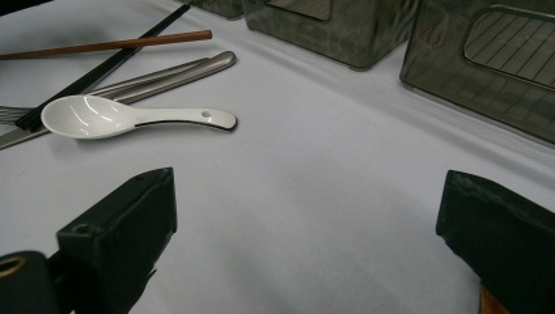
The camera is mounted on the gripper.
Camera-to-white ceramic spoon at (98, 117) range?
0.202 m.
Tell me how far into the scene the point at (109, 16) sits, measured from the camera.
0.367 m.
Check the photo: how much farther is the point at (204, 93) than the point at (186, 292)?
0.100 m.
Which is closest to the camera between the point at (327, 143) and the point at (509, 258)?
The point at (509, 258).
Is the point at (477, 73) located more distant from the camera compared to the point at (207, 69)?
No.
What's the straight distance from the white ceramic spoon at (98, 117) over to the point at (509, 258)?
0.233 m.
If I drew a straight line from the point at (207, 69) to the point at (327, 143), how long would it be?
0.130 m.
